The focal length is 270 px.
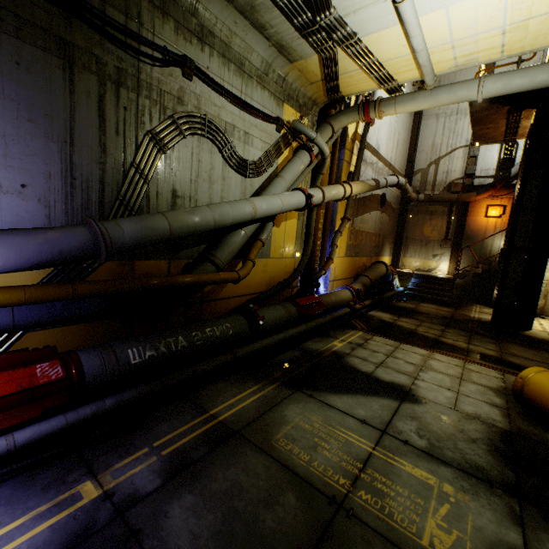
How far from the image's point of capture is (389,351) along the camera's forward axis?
279 inches

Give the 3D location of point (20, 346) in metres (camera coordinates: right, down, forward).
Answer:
(-3.81, 1.07, 4.11)

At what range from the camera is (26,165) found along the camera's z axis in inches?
151

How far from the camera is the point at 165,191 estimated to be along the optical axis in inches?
217

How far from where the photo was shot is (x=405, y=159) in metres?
18.1

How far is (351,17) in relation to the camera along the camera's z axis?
5.55 meters

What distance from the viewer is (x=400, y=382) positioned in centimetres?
553

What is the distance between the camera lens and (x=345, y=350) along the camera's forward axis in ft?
22.6

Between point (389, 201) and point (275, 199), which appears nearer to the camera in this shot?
point (275, 199)

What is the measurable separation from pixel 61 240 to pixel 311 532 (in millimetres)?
4119

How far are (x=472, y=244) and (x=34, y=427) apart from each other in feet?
60.6

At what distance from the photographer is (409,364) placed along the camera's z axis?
21.1 ft

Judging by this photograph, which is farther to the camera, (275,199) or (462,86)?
(462,86)

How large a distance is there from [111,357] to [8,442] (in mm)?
1339

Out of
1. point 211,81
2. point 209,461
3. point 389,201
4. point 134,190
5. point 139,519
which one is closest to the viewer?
point 139,519

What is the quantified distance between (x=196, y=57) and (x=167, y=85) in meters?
0.99

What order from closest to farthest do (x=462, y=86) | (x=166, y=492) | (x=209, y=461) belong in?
1. (x=166, y=492)
2. (x=209, y=461)
3. (x=462, y=86)

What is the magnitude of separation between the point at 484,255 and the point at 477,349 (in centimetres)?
1122

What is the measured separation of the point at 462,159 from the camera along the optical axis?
16.7 m

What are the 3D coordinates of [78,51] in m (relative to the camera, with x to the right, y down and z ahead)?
(-2.92, -3.32, 4.09)

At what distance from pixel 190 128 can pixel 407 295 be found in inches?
550

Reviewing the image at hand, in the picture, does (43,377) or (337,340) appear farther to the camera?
(337,340)

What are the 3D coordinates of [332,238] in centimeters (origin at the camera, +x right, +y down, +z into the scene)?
(249, -157, 1179)
